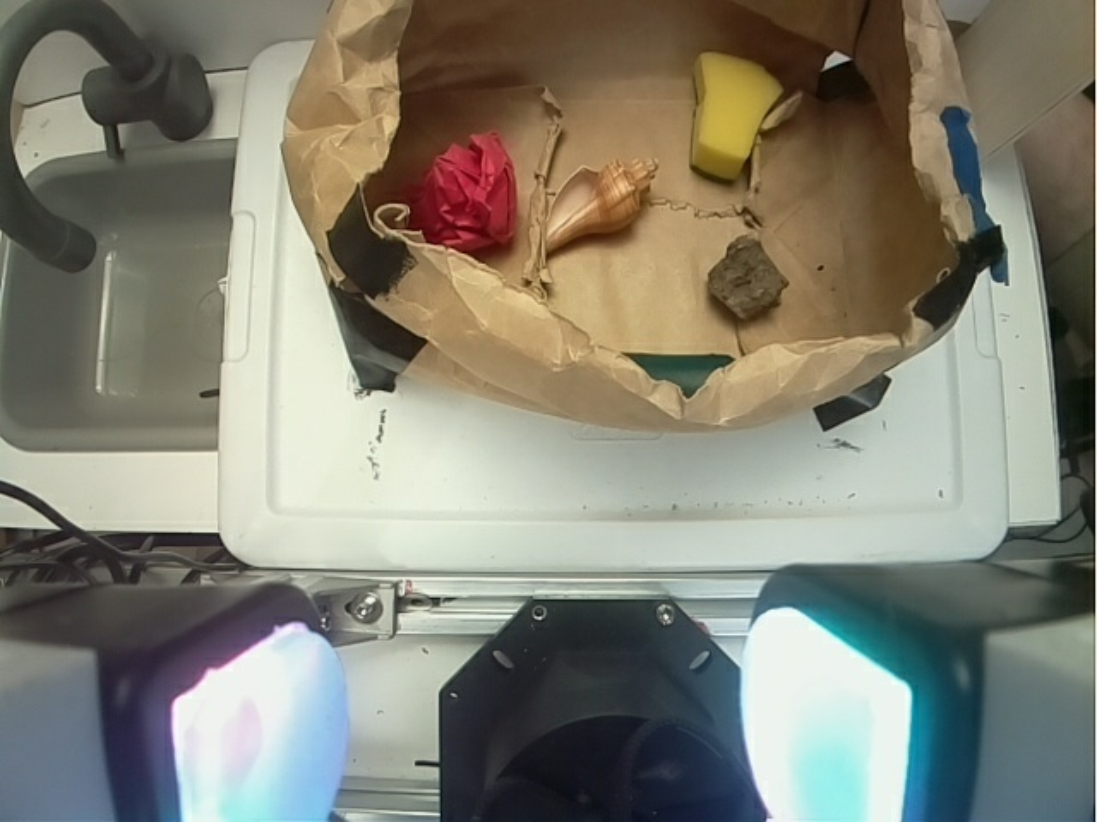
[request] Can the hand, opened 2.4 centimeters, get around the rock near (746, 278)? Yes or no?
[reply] no
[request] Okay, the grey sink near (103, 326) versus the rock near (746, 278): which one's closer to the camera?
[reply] the rock
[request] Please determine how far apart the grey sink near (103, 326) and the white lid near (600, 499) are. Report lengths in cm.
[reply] 35 centimeters
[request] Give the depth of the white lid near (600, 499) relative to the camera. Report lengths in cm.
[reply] 29 centimeters
